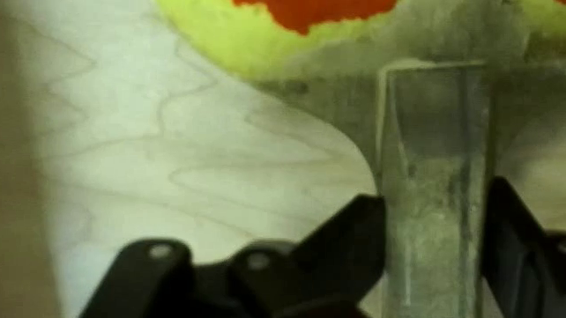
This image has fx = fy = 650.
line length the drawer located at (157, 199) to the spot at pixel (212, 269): 0.066 m
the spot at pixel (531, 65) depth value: 0.138 m
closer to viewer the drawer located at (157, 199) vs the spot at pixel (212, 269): the spot at pixel (212, 269)
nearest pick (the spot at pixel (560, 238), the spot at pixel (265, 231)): the spot at pixel (560, 238)
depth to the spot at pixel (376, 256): 0.141 m
